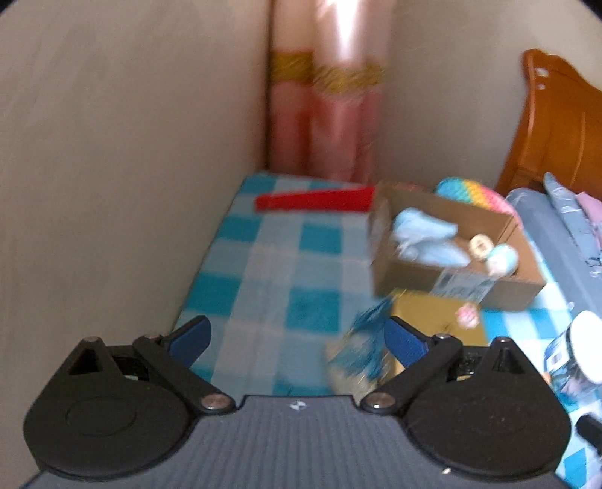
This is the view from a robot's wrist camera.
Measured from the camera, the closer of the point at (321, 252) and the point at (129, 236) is the point at (129, 236).
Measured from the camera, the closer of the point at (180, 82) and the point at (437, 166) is the point at (180, 82).
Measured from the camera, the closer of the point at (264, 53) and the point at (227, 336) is the point at (227, 336).
